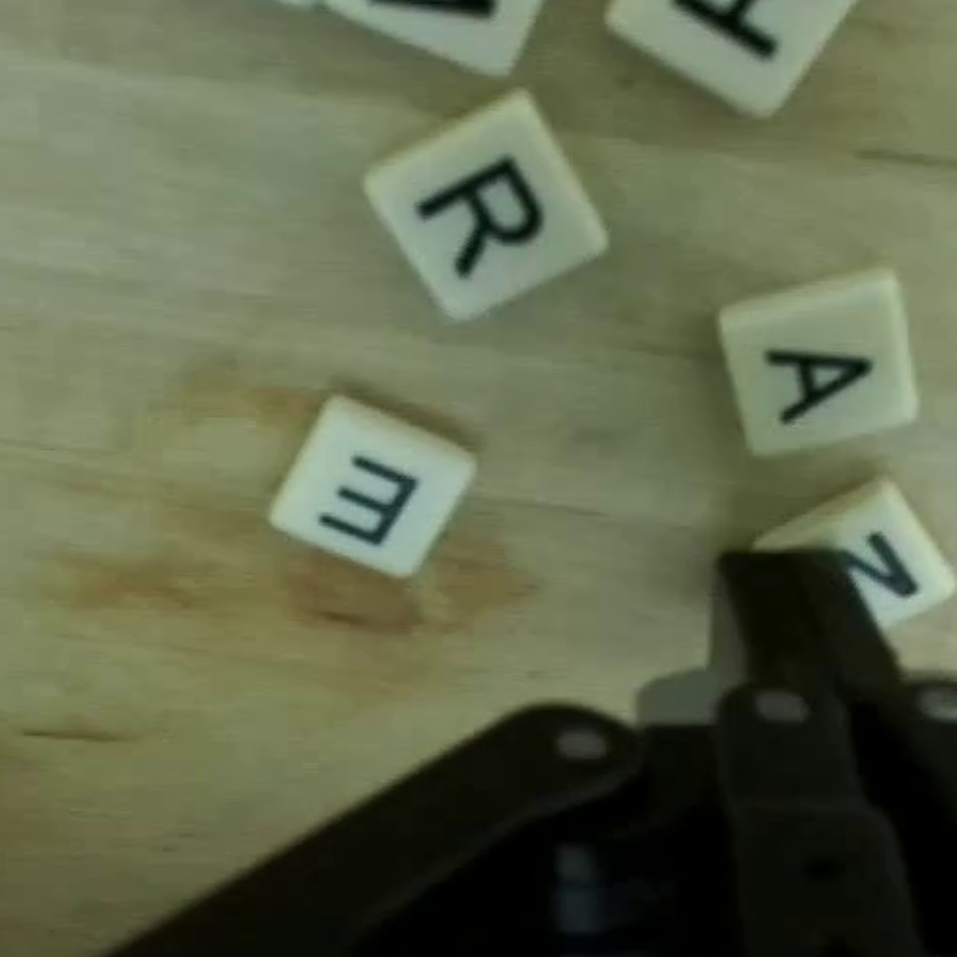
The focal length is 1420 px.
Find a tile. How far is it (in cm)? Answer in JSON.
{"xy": [820, 362], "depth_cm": 15.3}
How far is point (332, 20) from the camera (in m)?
0.135
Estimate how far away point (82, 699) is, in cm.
19.1
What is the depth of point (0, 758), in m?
0.197
